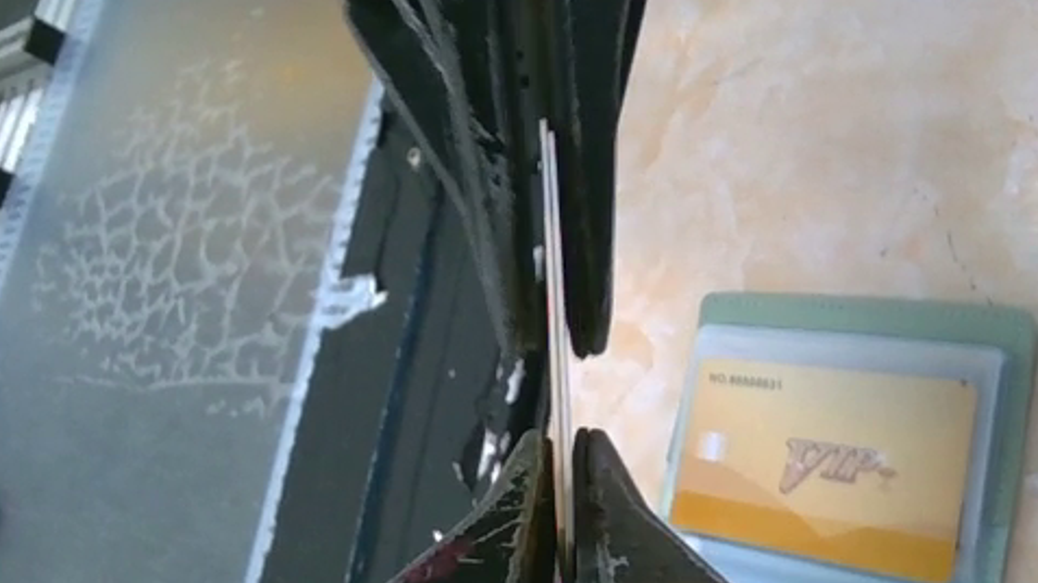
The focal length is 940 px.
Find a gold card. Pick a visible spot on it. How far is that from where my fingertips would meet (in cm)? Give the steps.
Where the fingertips would meet: at (569, 452), depth ≈ 14.9 cm
Gold card: at (821, 466), depth ≈ 26.7 cm
Forward = object depth − fingertip depth = 26.7 − 14.9 = 11.8 cm
Right of the fingertips ≈ 6.8 cm
Down from the fingertips ≈ 2.0 cm
Straight-line distance = √(forward² + right² + down²) = √(11.8² + 6.8² + 2.0²) = 13.8 cm
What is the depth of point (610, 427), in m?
0.326
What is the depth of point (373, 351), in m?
0.399
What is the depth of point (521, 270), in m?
0.129
